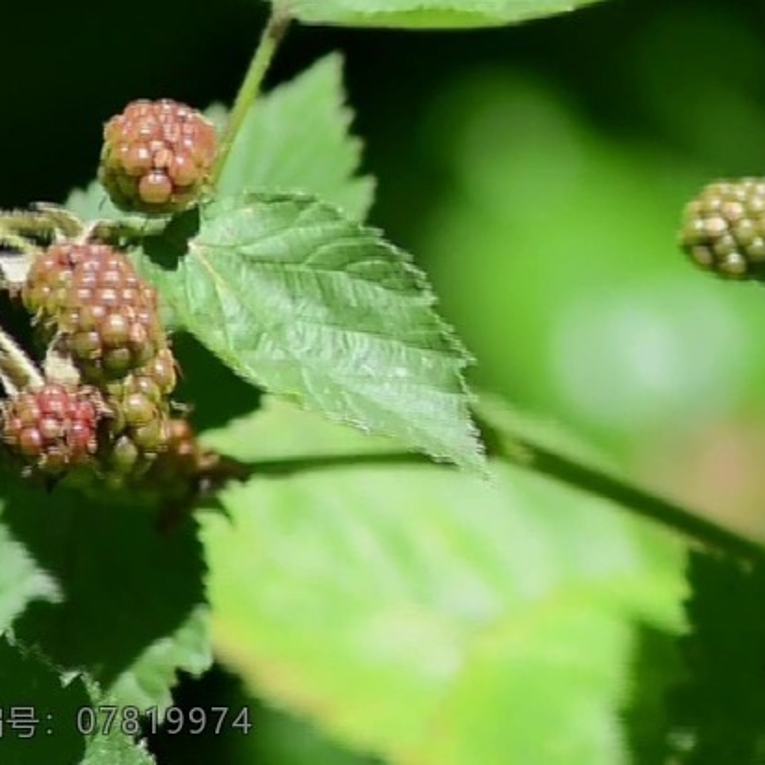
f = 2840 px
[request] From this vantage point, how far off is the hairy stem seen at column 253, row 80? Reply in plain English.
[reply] The camera is 29.9 centimetres from the hairy stem seen at column 253, row 80.
